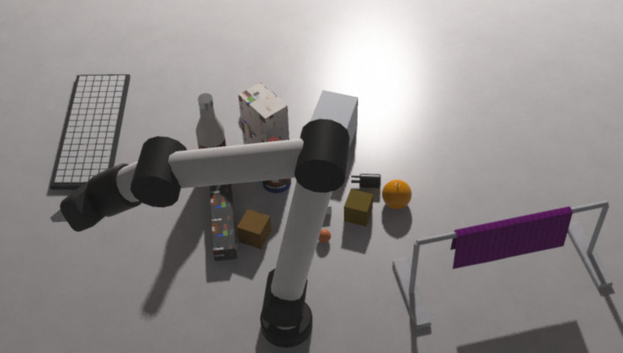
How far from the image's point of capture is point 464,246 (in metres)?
1.73

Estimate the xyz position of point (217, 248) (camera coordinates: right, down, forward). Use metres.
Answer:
(-0.192, 0.147, 1.862)

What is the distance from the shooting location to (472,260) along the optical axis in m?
1.76

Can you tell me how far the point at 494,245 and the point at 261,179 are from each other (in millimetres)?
560

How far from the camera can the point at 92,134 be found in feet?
6.90

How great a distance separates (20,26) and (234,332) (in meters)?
1.11

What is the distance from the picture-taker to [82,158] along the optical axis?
6.744 ft

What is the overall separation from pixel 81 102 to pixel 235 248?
0.60m

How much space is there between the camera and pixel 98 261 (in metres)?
1.89

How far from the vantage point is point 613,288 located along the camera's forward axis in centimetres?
182.6

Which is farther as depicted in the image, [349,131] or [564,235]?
[349,131]

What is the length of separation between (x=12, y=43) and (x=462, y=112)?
1.15m

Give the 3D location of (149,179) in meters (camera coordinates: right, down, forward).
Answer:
(-0.248, 0.005, 1.397)

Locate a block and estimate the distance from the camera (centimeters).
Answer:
[358, 207], 190.8 centimeters

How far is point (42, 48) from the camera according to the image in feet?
7.63

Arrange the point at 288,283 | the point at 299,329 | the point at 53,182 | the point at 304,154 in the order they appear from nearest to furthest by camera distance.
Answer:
the point at 304,154
the point at 288,283
the point at 299,329
the point at 53,182

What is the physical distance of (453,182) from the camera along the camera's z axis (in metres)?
2.01

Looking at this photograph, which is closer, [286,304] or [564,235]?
[286,304]
